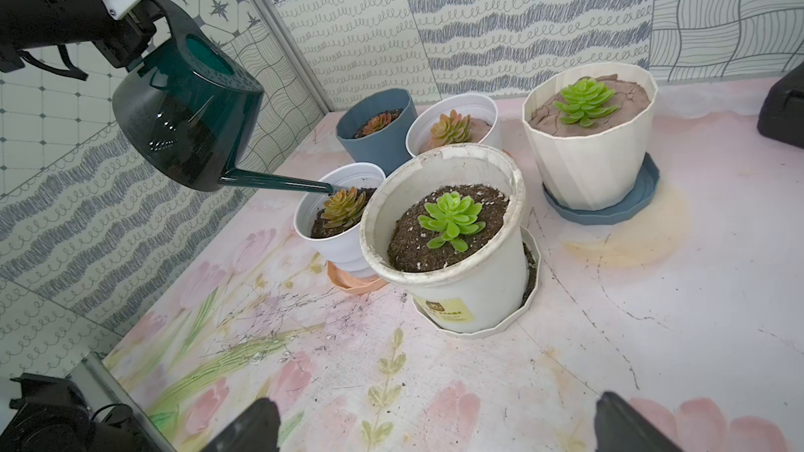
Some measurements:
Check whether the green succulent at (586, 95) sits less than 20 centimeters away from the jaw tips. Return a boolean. False
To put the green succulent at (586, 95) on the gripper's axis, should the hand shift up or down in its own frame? Shift up.
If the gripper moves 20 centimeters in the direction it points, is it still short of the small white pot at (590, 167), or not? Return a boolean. True
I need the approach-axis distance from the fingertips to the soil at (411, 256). That'd be 22.5 centimeters.
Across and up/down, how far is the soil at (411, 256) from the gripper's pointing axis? Shift 2.3 centimeters to the left and 9.2 centimeters down.
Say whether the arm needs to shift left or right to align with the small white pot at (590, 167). My answer: right.
